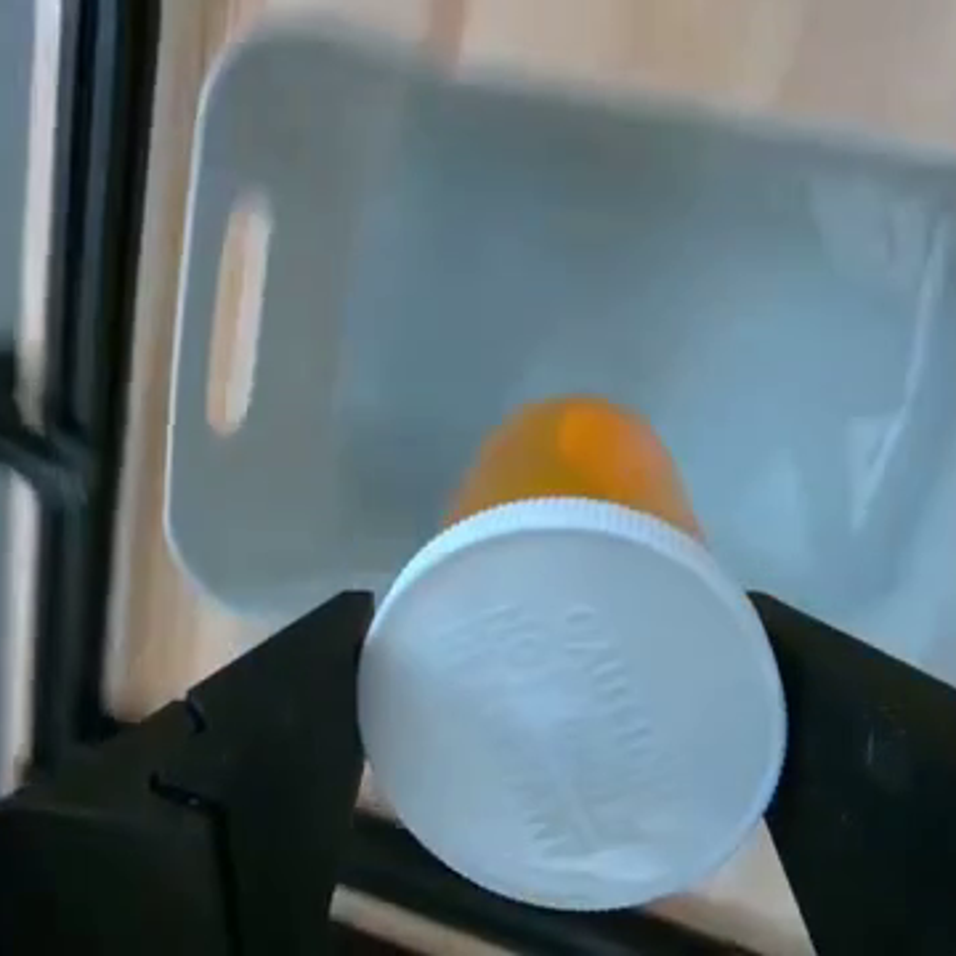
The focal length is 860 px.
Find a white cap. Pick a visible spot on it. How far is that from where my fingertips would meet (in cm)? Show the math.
Where the fingertips would meet: pixel (566, 635), depth ≈ 11.0 cm
White cap: pixel (566, 705), depth ≈ 8.9 cm
Ahead = object depth - fingertip depth = 8.9 - 11.0 = -2.1 cm
Right of the fingertips ≈ -0.2 cm
Down from the fingertips ≈ 0.4 cm
Total distance = sqrt(ahead^2 + right^2 + down^2) = sqrt((-2.1)^2 + (-0.2)^2 + 0.4^2) = 2.1 cm
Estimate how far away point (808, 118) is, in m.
0.224
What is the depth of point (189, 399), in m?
0.280
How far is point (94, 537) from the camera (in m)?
0.305
